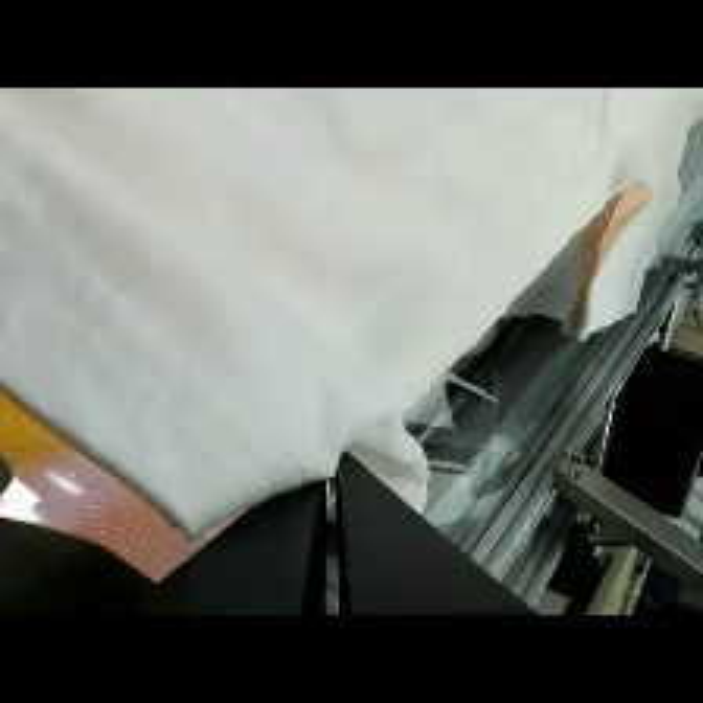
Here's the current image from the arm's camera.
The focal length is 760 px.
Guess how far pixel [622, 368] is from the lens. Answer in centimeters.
62.7 cm
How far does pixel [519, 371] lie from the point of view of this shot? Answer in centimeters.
46.2 cm
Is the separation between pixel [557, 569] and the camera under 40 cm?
nope
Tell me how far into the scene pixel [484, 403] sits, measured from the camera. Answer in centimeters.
43.2 cm
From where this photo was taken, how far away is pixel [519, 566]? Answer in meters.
0.600 m
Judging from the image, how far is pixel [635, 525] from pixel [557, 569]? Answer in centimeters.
20.4 cm
